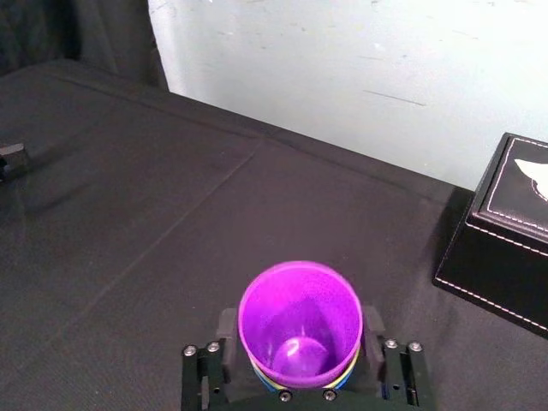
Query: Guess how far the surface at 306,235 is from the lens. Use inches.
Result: It's roughly 14.0 in from the lens.
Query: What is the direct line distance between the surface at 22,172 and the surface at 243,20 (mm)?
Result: That's roughly 534 mm.
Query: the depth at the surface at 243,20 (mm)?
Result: 731 mm or so.
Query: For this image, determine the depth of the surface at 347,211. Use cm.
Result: Its depth is about 37.8 cm.
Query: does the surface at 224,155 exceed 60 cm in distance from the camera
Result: no
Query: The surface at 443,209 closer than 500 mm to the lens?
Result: yes
